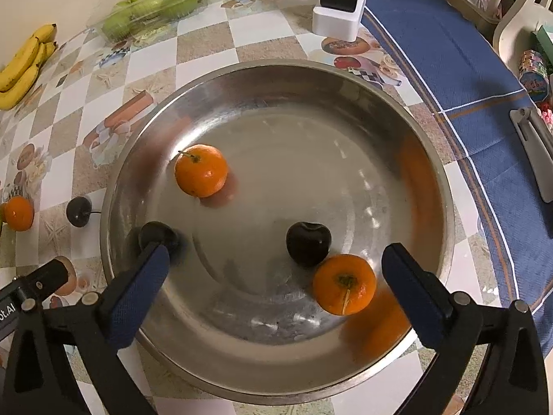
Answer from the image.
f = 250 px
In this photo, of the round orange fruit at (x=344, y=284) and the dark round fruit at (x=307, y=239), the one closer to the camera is the round orange fruit.
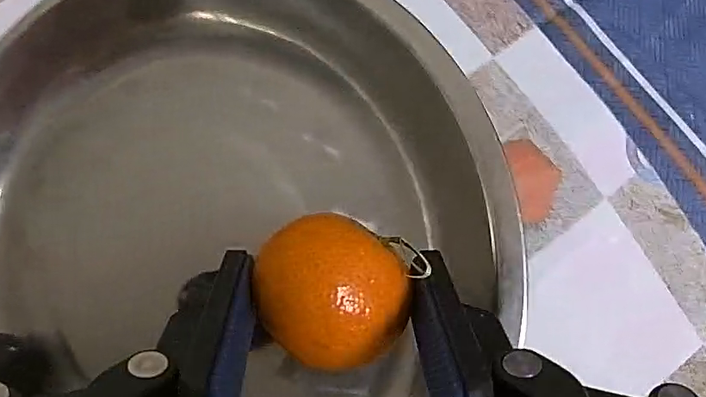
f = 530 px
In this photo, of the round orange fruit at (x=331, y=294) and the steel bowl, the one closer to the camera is the round orange fruit.
